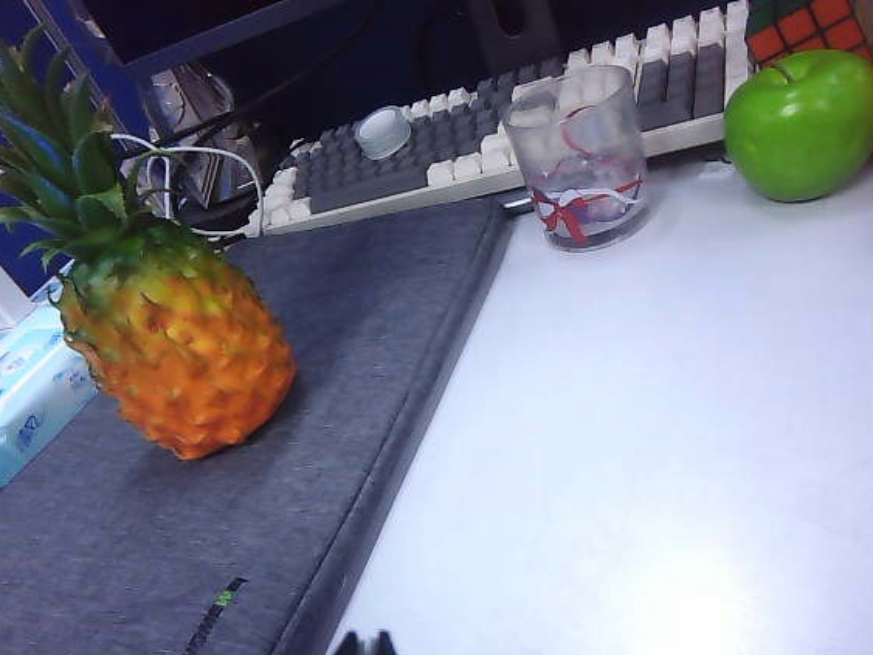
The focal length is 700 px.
Operator: I want the one farther from the camera, the table at x=672, y=514 or the green apple at x=799, y=123.
Robot: the green apple
Operator: Quick one: is the cup at x=579, y=155 under 2 inches wide? (Y/N)
Robot: N
Operator: Please tell me the depth of the cup at x=579, y=155 as seen from the camera.
Robot: 16.4 inches
Operator: Q: distance between the cup at x=579, y=155 and the table at x=672, y=514?
Robot: 8.9 inches
Operator: How long is the cup at x=579, y=155 physically?
Robot: 4.5 inches
